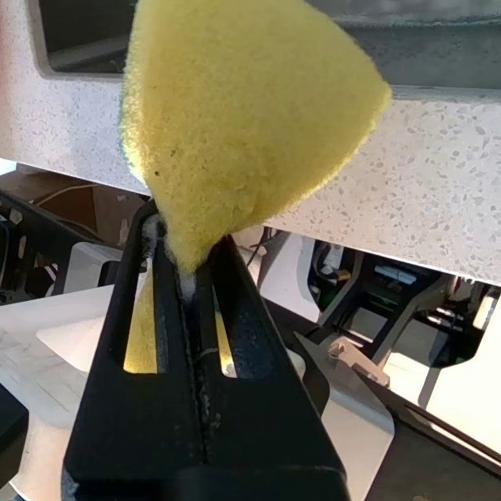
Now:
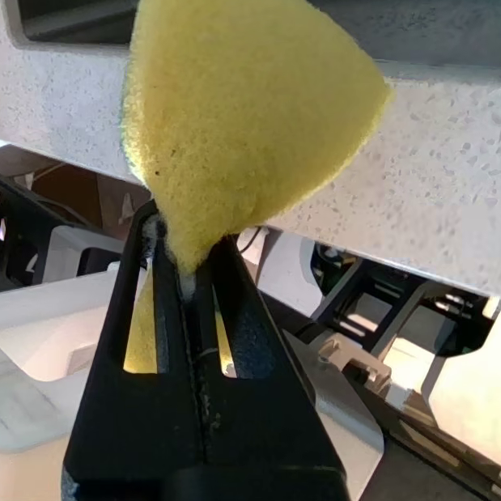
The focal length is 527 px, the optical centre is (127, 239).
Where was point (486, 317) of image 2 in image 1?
[477, 328]
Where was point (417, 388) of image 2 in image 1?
[414, 401]
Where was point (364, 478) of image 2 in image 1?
[374, 464]
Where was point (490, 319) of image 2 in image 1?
[480, 329]
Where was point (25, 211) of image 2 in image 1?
[44, 230]
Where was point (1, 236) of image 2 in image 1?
[20, 255]
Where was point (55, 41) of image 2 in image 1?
[81, 72]
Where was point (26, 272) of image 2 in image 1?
[43, 288]
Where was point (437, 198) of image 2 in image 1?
[433, 199]
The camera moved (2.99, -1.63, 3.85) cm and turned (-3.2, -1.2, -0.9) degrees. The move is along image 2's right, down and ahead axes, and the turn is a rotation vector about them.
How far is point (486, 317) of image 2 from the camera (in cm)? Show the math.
Same point in image 1: (477, 328)
Lens distortion: small
Corrected for the turn = (477, 328) rotated by (3.2, 1.2, 0.9) degrees = (489, 305)
Shift in y = 305 − 317 = -12 px
Pixels from centre = 305 − 239 = 66 px
Depth = (focal length × move down − pixels from centre × move ahead) ÷ shift = (527 × (-1.63) − 66 × 3.85) ÷ (-12) = (-859.01 − 254.1) ÷ (-12) = -1113.11 ÷ (-12) = 92.8 cm
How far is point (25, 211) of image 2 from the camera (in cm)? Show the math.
Same point in image 1: (44, 230)
Lens distortion: small
Corrected for the turn = (44, 230) rotated by (3.2, 1.2, 0.9) degrees = (55, 199)
Shift in x = 55 − 25 = 30 px
Pixels from centre = 55 − 127 = -72 px
Depth = (focal length × move right − pixels from centre × move ahead) ÷ shift = (527 × 2.99 − (-72) × 3.85) ÷ 30 = (1575.73 − (-277.2)) ÷ 30 = 1852.93 ÷ 30 = 61.8 cm
